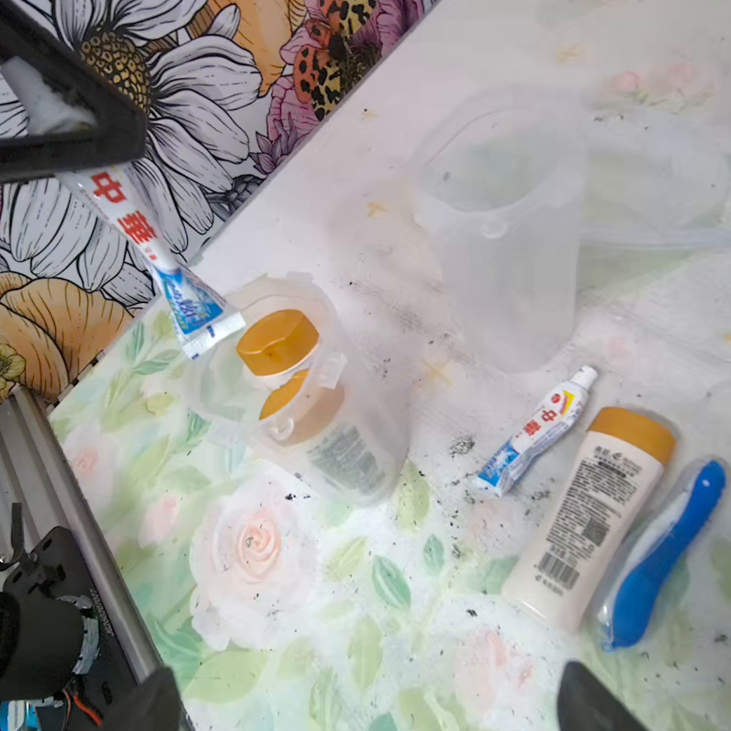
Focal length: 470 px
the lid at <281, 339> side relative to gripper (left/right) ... left
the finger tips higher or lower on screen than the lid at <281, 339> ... lower
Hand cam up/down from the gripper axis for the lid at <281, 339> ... up
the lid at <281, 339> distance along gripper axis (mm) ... 167
